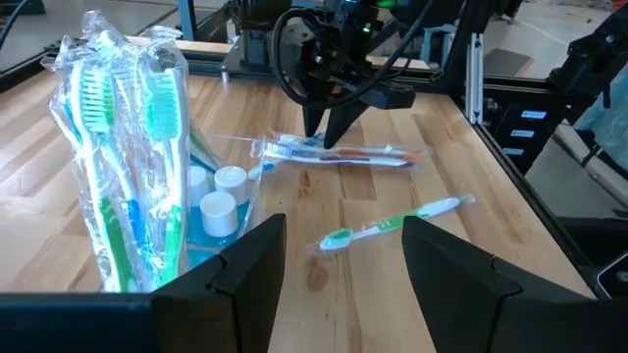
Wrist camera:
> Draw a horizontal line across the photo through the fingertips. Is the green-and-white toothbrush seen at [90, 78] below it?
No
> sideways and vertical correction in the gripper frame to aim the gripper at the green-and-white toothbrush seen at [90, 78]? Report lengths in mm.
Left: 116 millimeters; up: 49 millimeters
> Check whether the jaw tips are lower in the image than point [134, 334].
No
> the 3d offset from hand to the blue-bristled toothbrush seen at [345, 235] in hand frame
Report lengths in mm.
Right: 17 millimeters; down: 95 millimeters; forward: 164 millimeters
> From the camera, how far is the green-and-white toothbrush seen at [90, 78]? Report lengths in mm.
148 millimeters
